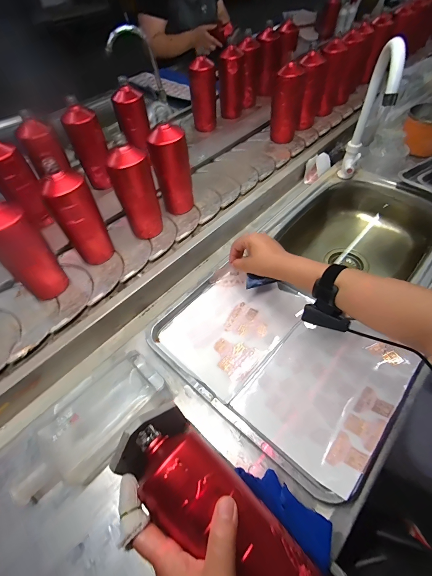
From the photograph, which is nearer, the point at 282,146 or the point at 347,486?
the point at 347,486

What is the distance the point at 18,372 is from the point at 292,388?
443 millimetres

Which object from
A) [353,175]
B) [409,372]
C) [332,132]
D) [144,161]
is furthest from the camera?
[332,132]

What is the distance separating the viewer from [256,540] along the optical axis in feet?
0.867

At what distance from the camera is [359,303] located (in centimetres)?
36.6

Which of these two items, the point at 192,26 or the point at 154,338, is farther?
the point at 192,26

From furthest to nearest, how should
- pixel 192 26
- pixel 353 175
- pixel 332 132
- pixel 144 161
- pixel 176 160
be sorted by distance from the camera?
pixel 192 26 → pixel 332 132 → pixel 353 175 → pixel 176 160 → pixel 144 161

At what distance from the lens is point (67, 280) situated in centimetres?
57.8

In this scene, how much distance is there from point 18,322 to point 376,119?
1004mm

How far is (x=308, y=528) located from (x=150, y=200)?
57.4 centimetres

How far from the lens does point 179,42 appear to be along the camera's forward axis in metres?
1.363

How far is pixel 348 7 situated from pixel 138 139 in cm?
161.3

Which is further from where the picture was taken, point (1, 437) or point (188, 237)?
point (188, 237)

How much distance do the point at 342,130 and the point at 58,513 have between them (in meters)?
1.131

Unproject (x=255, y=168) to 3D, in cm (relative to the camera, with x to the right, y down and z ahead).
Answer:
(10.9, -33.4, 79.4)

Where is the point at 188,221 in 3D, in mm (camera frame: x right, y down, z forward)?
(-65, -158, 676)

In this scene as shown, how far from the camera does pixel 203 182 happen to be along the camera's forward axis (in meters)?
0.759

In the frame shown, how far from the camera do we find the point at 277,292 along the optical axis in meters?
0.554

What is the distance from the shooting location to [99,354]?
54.8 centimetres

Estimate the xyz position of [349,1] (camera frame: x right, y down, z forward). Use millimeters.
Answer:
(727, -1561, 1549)

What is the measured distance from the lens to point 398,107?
31.39 inches

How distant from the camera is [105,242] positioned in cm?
60.4

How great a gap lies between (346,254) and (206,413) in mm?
543
